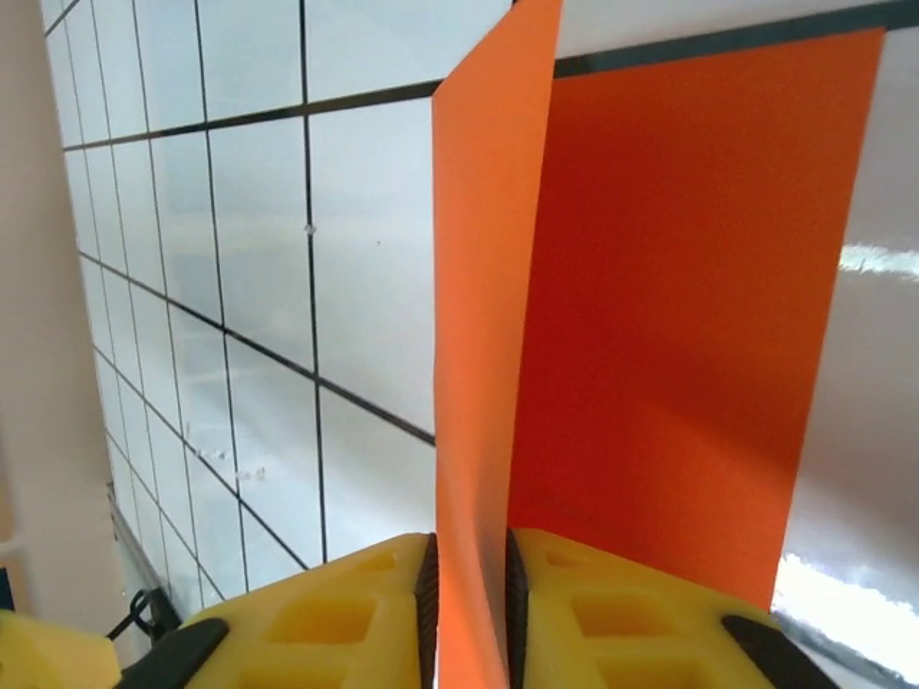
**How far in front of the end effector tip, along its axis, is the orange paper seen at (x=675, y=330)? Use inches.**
1.2 inches

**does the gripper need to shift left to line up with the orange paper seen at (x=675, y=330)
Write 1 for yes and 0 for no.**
0

